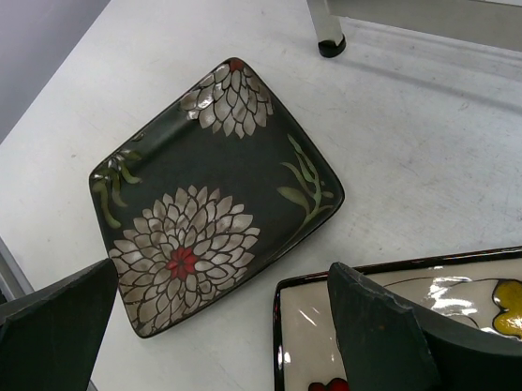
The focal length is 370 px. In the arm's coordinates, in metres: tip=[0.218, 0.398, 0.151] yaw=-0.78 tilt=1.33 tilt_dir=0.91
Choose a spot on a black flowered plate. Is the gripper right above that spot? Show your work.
Black flowered plate: pixel (222, 183)
Where the gripper would land: (301, 318)
Gap right in the image ≈ -0.063 m
Gap up in the image ≈ 0.119 m
Image right, in the arm's axes = (cos(yaw), sin(yaw)) = (cos(-0.78), sin(-0.78)) = (0.711, -0.703)
Image up, in the arm's axes = (-sin(yaw), cos(yaw)) = (0.703, 0.711)
Move = gap right * image right + gap up * image up = -0.063 * (0.711, -0.703) + 0.119 * (0.703, 0.711) = (0.039, 0.129) m
Target = tip + move = (0.218, 0.398) + (0.039, 0.129) = (0.257, 0.527) m
Length of the move = sqrt(0.039^2 + 0.129^2) = 0.135 m
Lined up (within 0.02 m)? 0.135 >= 0.02, so no
